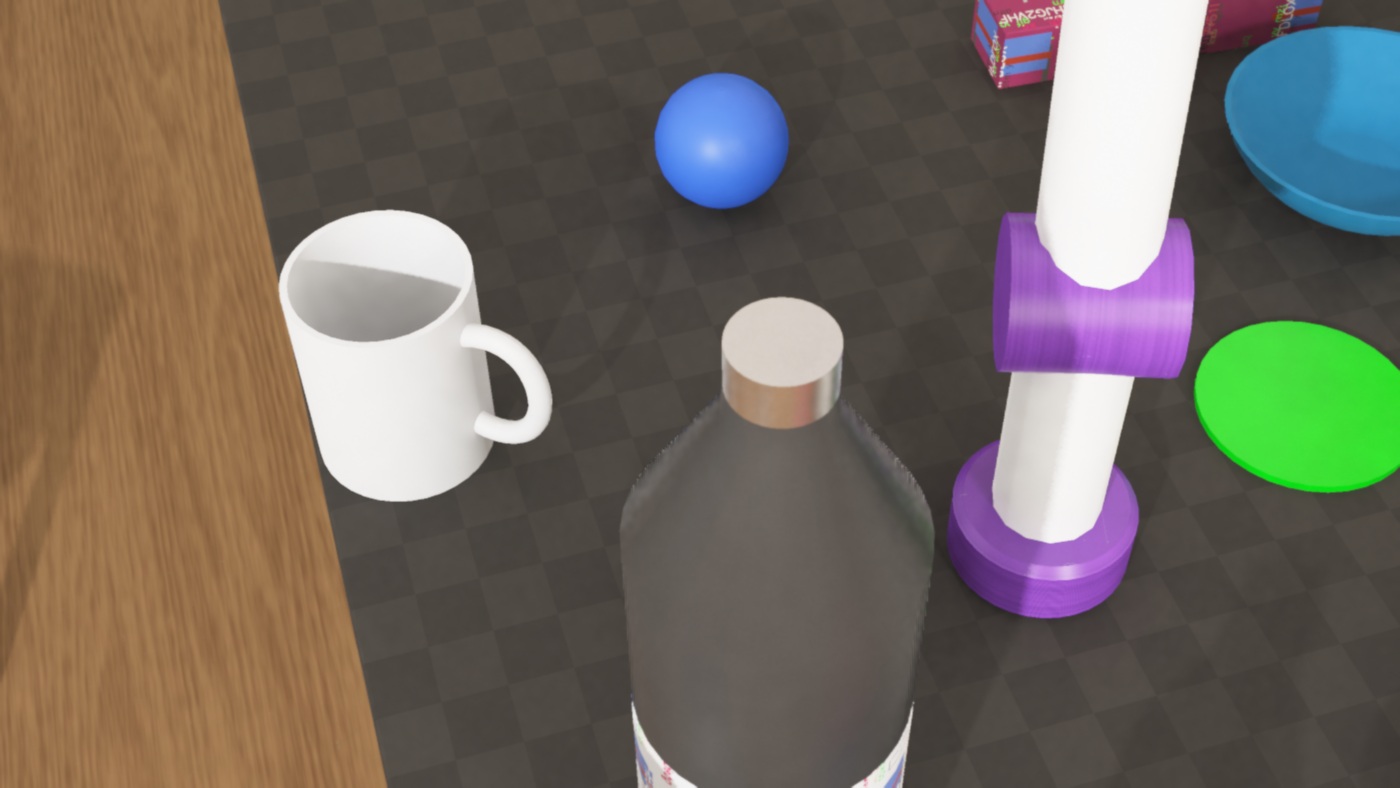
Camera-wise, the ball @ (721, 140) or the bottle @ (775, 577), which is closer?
The bottle
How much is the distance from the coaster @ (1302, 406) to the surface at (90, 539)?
Approx. 1.444 m
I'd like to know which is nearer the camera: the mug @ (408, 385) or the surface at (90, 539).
The mug @ (408, 385)
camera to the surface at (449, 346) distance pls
Approx. 0.766 m
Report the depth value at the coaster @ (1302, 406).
Approx. 0.845 m
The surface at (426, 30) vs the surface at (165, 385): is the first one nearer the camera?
Yes
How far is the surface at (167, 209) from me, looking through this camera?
Approx. 2.281 m
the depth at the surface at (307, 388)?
Approx. 0.792 m
